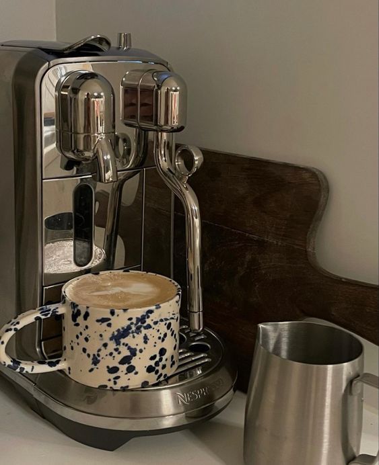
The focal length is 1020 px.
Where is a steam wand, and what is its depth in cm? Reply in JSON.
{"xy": [190, 215], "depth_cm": 76.7}
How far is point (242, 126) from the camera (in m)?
0.84
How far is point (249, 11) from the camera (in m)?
0.81
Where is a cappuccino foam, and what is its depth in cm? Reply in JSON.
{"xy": [121, 290], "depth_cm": 76.5}
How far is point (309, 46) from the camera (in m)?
0.78
